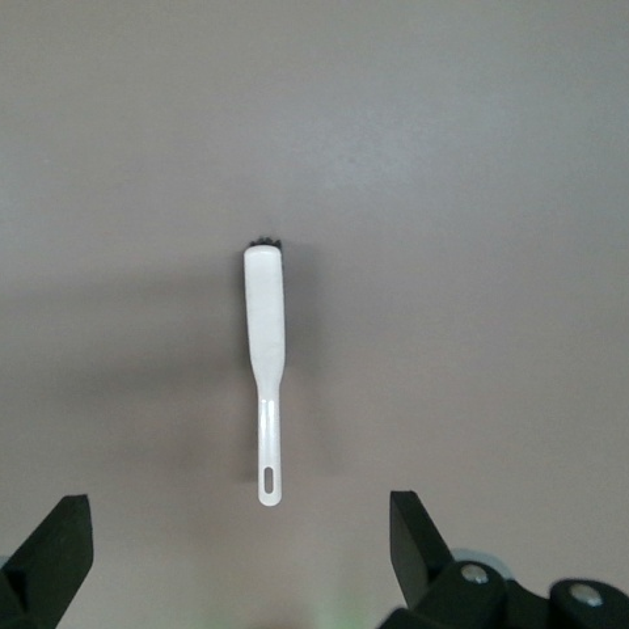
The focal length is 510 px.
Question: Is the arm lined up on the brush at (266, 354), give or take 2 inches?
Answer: Yes

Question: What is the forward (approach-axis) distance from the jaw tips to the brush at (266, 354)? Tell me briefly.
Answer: 15.5 inches more.

